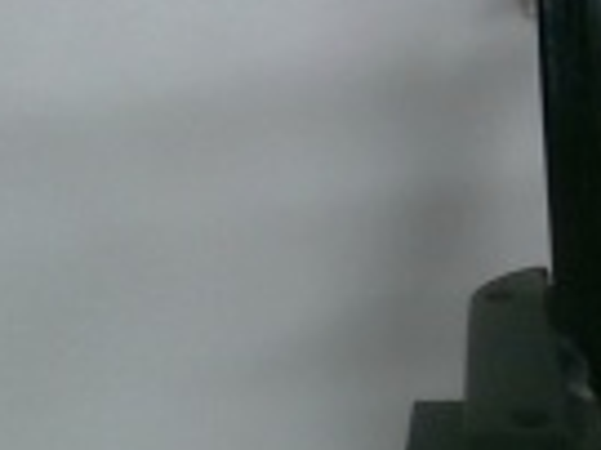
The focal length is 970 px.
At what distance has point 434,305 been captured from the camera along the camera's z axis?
15.2 cm

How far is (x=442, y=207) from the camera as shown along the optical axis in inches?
5.87

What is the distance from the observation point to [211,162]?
15.2 cm

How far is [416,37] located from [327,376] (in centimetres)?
5.5

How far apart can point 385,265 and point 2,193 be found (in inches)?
2.30

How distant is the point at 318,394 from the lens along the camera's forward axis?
15.6cm

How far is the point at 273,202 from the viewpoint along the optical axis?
0.152 metres

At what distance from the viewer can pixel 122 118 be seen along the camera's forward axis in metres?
0.153

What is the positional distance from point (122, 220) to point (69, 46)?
2.6 centimetres

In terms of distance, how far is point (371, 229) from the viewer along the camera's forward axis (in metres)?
0.151

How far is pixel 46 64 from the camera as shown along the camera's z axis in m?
0.153

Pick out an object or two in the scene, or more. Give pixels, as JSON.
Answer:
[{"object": "thin black handle", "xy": [576, 135]}]

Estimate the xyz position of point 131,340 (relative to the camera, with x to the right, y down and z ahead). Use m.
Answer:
(-0.026, 0.018, 0.158)

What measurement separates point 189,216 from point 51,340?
0.097ft

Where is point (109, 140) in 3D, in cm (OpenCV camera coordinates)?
(-2.8, -1.2, 15.4)
